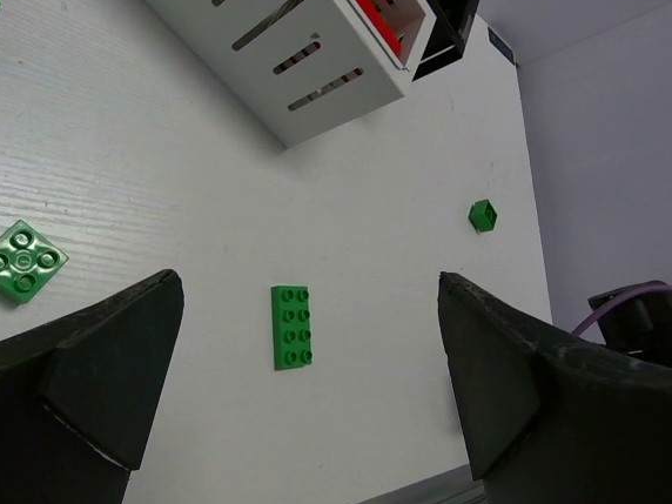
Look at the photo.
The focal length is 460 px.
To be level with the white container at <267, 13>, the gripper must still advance twenty-three centimetres.
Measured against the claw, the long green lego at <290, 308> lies left.
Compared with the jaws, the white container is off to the left.
